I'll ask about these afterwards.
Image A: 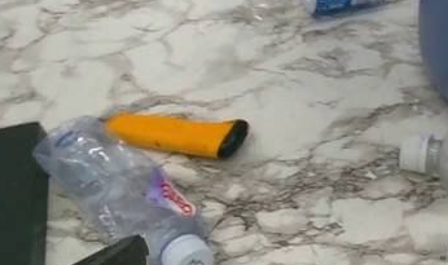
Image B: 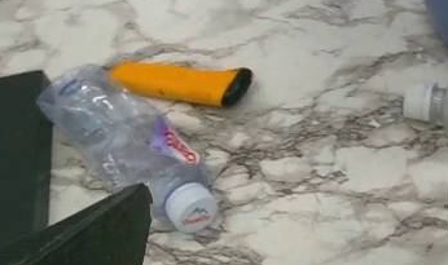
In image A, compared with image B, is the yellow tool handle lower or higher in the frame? lower
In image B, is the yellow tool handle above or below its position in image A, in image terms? above
